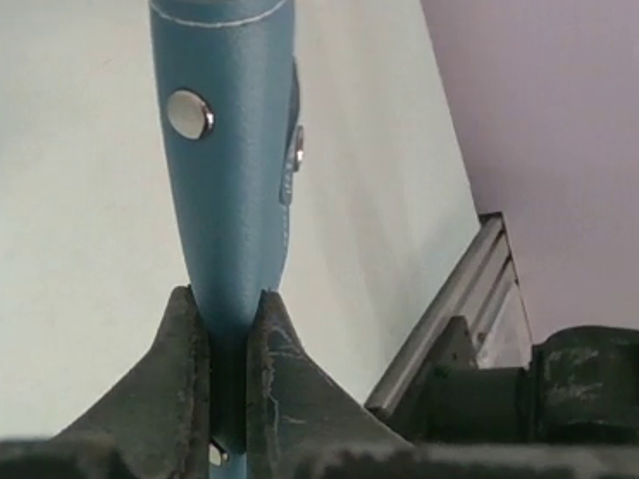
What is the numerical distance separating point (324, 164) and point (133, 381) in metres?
0.364

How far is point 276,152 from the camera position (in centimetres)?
10.4

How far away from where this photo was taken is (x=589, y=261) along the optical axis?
78.6 cm

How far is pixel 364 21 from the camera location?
0.542 meters

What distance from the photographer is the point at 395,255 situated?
0.531 metres

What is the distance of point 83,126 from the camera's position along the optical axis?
275 millimetres

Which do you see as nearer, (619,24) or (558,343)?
(558,343)

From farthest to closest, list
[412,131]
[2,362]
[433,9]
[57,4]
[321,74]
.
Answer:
[433,9] → [412,131] → [321,74] → [57,4] → [2,362]

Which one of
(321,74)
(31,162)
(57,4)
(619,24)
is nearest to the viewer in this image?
(31,162)

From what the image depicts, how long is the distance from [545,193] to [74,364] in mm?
615

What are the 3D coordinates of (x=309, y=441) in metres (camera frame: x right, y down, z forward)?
(-0.001, 0.021, 0.077)

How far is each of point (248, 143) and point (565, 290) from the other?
2.493 feet

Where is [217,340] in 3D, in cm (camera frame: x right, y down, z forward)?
(-1.6, 1.6, 11.7)

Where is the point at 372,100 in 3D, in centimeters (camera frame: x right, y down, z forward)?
(3.6, -9.9, 53.3)

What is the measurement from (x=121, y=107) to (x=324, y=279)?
6.98 inches

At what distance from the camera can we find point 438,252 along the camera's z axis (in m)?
0.611

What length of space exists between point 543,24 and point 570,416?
0.411 m

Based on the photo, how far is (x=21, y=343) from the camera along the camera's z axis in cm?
23.6

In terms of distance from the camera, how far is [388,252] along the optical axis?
1.707 ft

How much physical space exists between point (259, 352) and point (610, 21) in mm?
682

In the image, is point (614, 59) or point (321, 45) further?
point (614, 59)

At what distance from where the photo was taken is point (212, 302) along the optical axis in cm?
11.4

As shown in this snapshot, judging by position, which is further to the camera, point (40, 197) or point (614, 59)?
point (614, 59)
